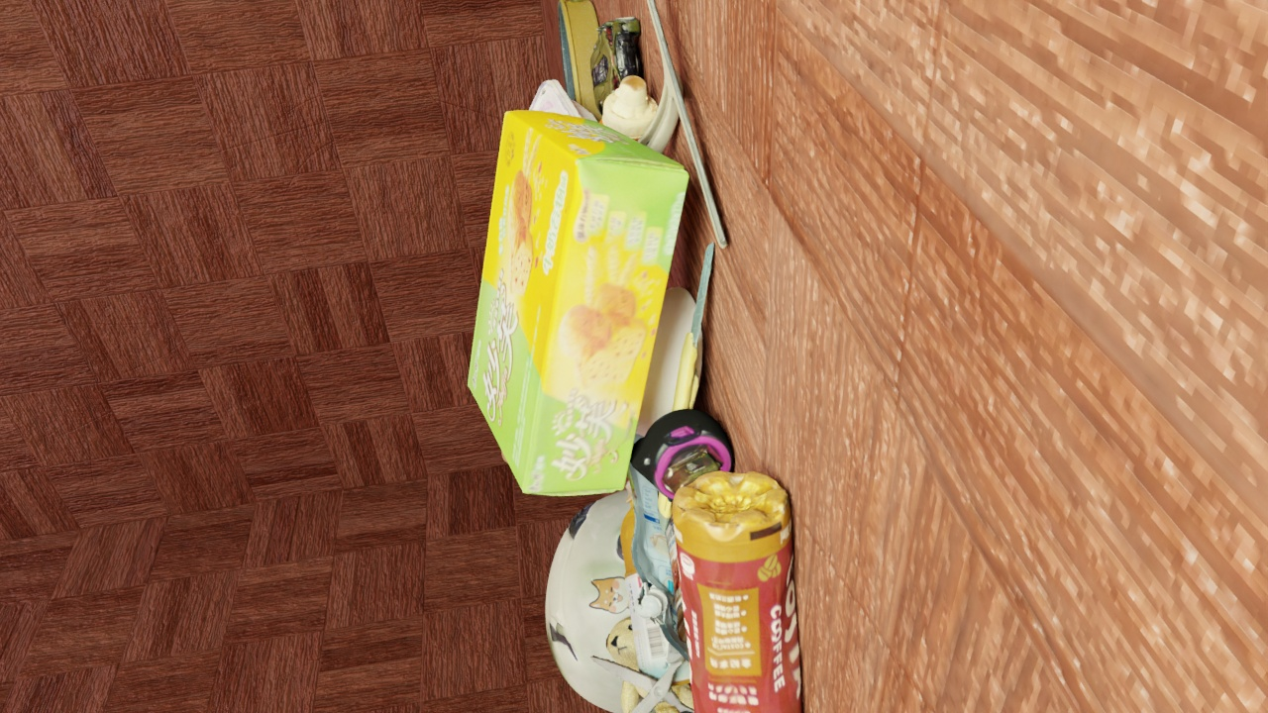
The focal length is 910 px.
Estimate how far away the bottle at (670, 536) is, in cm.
67.8
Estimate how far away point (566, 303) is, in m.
0.55
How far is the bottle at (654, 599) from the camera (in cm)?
84.8
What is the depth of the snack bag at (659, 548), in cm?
74.5
